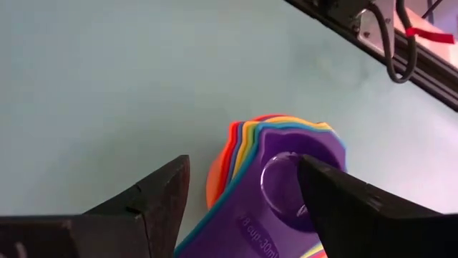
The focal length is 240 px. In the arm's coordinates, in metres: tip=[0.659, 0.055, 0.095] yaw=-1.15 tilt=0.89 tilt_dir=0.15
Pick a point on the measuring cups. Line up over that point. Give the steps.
Measuring cups: at (275, 178)
Going straight down, the gripper lands at: (249, 168)
Offset right in the picture ≈ 0.015 m
Offset up in the picture ≈ -0.002 m
Picture right, in the arm's axes = (cos(yaw), sin(yaw)) = (cos(-1.15), sin(-1.15)) = (0.408, -0.913)
Picture up, in the arm's axes = (-sin(yaw), cos(yaw)) = (0.913, 0.408)
Move = offset right × picture right + offset up × picture up = 0.015 × (0.408, -0.913) + (-0.002) × (0.913, 0.408) = (0.004, -0.015) m
Goal = tip + move = (0.659, 0.055) + (0.004, -0.015) = (0.663, 0.040) m
Length of the move = √(0.004² + (-0.015)²) = 0.016 m
Lined up already (within 0.02 m)? 0.016 < 0.02, so yes
